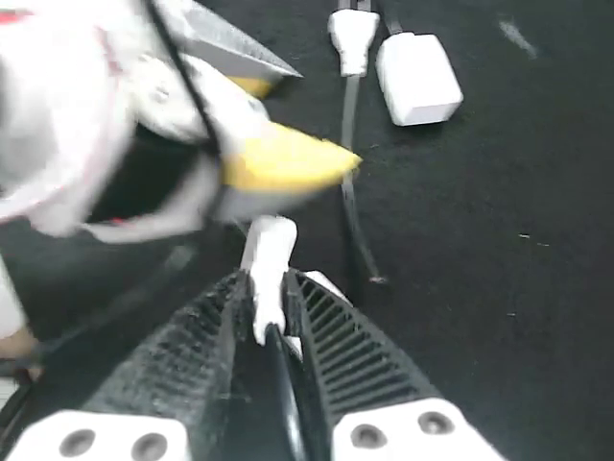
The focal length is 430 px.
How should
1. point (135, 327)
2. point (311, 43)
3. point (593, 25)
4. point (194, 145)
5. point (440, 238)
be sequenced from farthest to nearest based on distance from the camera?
point (593, 25) → point (311, 43) → point (440, 238) → point (135, 327) → point (194, 145)

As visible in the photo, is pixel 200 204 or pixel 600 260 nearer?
pixel 200 204

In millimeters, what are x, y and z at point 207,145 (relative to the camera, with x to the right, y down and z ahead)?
(-24, -20, 111)

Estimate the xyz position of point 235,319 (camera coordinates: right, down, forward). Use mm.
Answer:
(-17, 24, 109)

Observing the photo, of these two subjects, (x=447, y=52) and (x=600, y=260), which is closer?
(x=600, y=260)

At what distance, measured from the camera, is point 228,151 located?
0.110m

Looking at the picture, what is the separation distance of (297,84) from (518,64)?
13.9 cm

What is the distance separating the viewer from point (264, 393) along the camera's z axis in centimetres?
19.8

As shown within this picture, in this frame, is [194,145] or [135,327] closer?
[194,145]

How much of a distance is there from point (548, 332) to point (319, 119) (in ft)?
0.534

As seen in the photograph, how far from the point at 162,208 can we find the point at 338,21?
0.186 meters

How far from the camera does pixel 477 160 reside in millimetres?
247

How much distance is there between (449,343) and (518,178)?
4.06 inches

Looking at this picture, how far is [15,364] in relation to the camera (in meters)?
0.191

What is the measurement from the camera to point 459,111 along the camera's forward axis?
25.6 cm

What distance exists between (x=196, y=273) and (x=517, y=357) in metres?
0.163

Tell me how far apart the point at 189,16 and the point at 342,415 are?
12.5 centimetres

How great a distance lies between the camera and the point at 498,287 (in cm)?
22.6

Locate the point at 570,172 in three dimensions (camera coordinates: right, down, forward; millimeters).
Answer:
(155, -30, 252)

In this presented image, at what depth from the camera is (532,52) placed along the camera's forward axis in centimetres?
27.5

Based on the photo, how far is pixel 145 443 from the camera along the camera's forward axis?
0.237 ft

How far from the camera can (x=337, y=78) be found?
0.253 m

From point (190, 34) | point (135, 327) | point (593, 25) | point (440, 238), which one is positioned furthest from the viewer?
point (593, 25)
